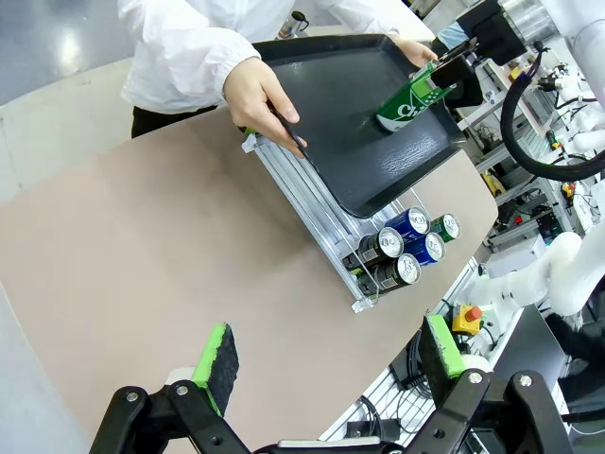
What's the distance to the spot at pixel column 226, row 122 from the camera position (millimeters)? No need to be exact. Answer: 628mm
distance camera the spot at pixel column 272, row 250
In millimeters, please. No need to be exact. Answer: 582mm
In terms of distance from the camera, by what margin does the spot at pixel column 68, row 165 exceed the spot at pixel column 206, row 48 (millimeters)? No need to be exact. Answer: 829mm
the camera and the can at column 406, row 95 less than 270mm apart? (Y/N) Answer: N
